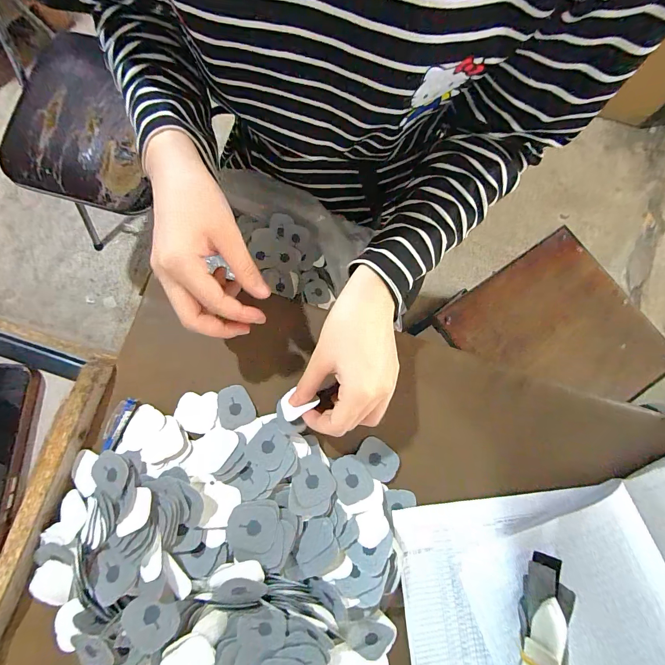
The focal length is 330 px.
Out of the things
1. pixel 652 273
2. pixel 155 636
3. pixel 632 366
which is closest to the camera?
pixel 155 636

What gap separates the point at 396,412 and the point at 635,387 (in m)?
0.450

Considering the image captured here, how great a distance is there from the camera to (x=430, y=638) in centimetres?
28.2

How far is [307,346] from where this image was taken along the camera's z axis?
315 millimetres

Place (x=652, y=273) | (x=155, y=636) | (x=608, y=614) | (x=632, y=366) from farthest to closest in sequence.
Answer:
(x=652, y=273) → (x=632, y=366) → (x=608, y=614) → (x=155, y=636)

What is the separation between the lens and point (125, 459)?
28.3 cm

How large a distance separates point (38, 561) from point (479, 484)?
15.60 inches

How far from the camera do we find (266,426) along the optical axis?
30.1 centimetres

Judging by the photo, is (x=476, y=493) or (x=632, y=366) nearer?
(x=476, y=493)

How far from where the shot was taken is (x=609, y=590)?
275mm

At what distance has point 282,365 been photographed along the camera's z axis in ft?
1.035

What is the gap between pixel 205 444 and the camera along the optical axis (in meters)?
0.300

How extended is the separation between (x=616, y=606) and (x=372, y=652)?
20.7cm

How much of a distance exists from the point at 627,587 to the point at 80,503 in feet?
1.550

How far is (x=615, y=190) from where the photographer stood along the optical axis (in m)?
1.061

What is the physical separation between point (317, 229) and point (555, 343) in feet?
1.453

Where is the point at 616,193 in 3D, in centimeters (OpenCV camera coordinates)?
(91.2, -44.4, 105.9)

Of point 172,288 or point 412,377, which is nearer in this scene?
point 172,288

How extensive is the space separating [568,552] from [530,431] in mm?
101

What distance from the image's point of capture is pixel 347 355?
0.856 feet

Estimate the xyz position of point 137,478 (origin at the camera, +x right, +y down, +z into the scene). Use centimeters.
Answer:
(-16.5, 12.4, 27.6)

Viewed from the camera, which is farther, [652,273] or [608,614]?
[652,273]

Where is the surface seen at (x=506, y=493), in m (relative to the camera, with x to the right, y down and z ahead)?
(0.160, 0.148, 0.301)
